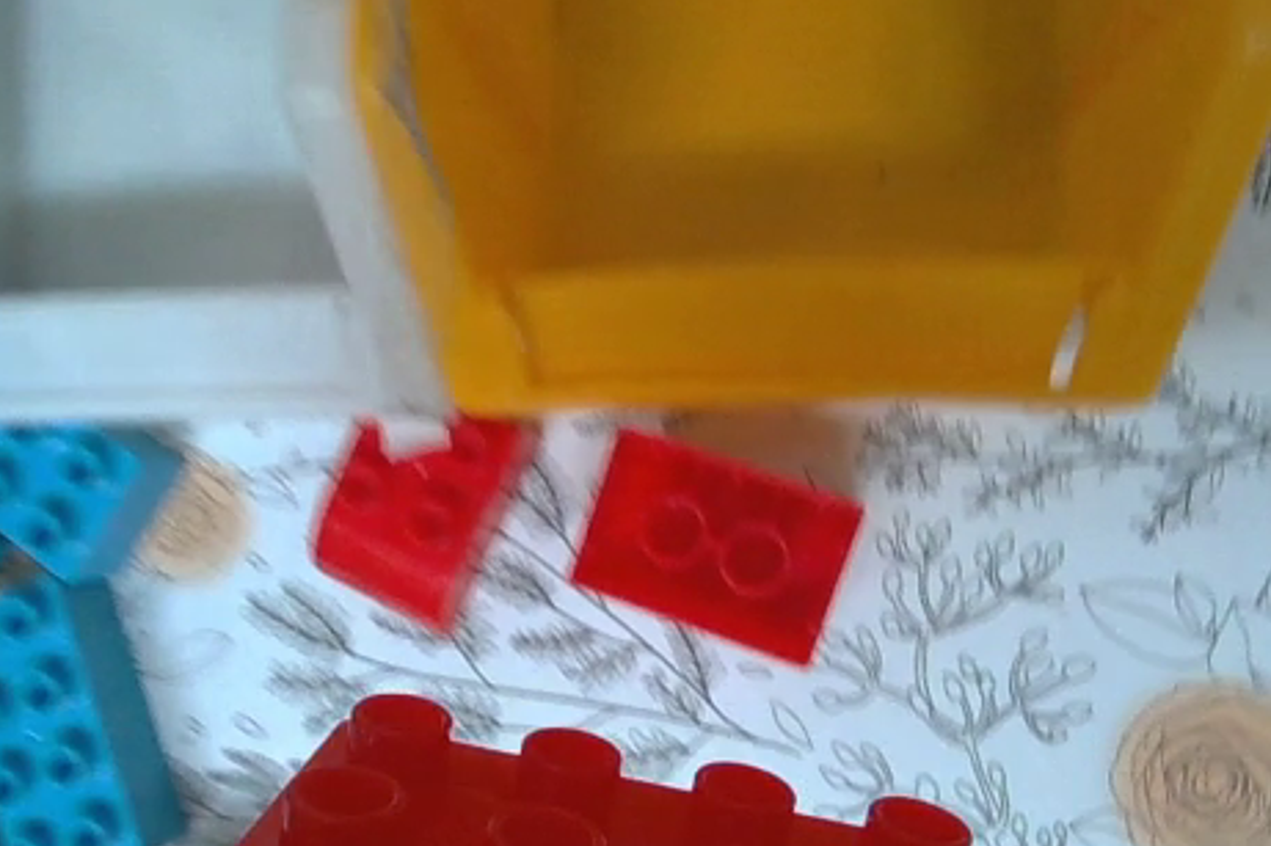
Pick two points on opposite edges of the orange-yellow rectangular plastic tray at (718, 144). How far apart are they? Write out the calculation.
Real size ≈ 12.1 cm
Edge pixels: (376, 151), (1258, 151)
Size in pixels = 1258 - 376 = 882 px
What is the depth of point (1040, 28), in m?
0.20
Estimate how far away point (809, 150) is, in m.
0.21
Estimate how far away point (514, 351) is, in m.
0.18
